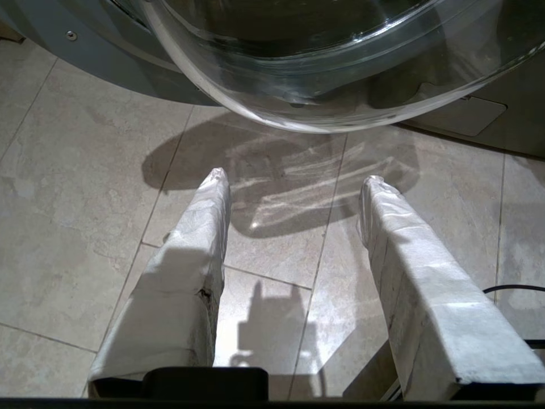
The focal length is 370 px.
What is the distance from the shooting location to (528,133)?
2.322 ft

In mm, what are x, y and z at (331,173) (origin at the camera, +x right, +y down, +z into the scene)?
(118, -63, 755)

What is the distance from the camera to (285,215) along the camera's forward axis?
0.721 m

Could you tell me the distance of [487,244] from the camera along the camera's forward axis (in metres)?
0.721

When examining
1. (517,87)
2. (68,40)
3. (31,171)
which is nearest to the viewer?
(68,40)

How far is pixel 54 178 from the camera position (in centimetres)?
71.9

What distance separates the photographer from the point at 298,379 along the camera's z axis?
0.627m

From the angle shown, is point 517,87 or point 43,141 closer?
point 517,87

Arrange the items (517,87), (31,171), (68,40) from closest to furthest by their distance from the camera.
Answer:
(68,40) → (517,87) → (31,171)

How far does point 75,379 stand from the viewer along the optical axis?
611 mm

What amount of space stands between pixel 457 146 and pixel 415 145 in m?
0.089

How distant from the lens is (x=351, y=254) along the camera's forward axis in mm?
702

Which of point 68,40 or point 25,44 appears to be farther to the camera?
point 25,44

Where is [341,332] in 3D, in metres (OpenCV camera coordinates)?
(0.122, 0.226, 0.655)

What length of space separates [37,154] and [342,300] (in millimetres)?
667

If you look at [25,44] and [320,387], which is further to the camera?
[25,44]

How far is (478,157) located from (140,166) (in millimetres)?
699

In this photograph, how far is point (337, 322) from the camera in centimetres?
66.0

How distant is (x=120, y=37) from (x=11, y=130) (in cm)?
63.4

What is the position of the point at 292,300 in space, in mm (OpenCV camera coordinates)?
(35, 173, 670)

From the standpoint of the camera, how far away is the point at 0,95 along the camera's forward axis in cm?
76.8

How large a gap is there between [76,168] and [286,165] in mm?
421

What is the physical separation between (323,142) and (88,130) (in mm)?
490
